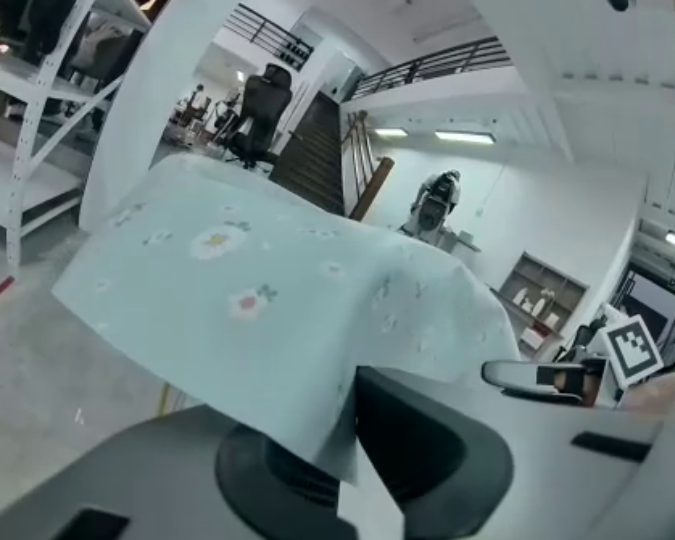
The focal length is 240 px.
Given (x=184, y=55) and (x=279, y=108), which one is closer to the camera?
(x=184, y=55)

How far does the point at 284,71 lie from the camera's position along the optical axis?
1.665 m

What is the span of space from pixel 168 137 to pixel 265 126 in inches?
66.12

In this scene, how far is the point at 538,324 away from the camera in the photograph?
80.26 inches

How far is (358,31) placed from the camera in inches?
200.30

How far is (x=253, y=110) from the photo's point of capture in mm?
1811

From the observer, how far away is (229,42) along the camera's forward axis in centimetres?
441.1

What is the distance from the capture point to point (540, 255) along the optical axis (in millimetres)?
2456

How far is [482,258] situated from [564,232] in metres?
1.142

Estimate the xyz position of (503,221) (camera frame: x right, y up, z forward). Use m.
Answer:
(2.343, 0.664, 2.971)

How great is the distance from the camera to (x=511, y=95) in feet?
6.432

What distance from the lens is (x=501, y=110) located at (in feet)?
7.820

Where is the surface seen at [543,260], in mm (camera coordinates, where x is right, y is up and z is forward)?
(2512, 85, 2411)

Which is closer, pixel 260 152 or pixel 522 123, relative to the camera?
pixel 260 152

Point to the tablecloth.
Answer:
[290,313]

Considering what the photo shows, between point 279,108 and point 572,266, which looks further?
point 572,266

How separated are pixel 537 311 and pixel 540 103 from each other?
2.291 meters

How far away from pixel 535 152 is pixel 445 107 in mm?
1542
